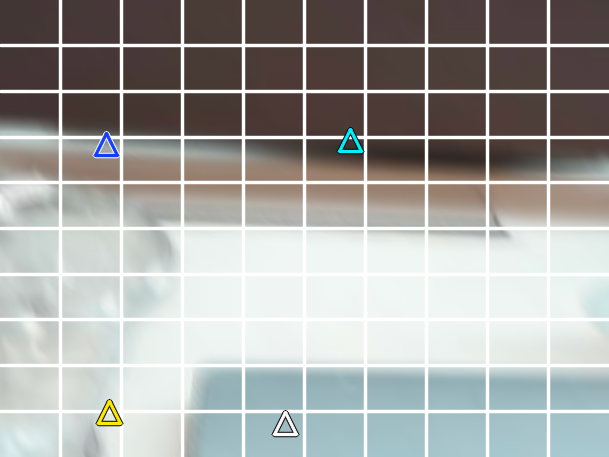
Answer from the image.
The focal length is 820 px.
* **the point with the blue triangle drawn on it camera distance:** 736 millimeters.
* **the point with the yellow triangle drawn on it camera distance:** 397 millimeters.
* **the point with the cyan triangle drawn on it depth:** 744 millimeters.
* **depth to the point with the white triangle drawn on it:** 366 millimeters.
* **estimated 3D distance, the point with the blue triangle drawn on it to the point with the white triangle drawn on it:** 437 millimeters.
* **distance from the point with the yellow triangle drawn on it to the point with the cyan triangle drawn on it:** 410 millimeters.
